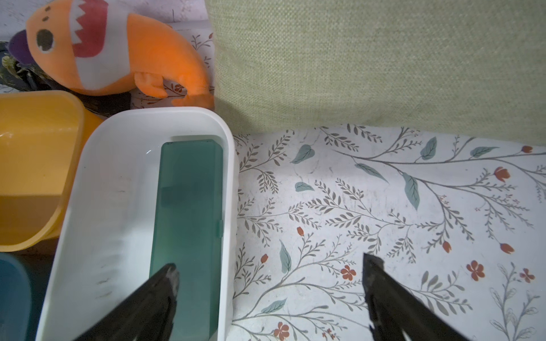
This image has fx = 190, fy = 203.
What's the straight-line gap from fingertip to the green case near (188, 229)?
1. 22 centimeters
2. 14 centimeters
2

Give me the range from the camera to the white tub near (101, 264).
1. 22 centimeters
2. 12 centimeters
1

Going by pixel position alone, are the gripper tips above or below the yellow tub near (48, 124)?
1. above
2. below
2

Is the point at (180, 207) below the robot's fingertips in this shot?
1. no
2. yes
1

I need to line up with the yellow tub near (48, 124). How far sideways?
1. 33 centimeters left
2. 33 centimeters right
1

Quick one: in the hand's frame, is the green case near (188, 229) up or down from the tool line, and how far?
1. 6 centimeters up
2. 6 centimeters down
2

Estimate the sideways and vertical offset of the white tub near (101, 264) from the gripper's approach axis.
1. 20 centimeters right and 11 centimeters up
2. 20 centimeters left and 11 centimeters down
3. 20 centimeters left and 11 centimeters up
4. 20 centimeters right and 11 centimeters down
2

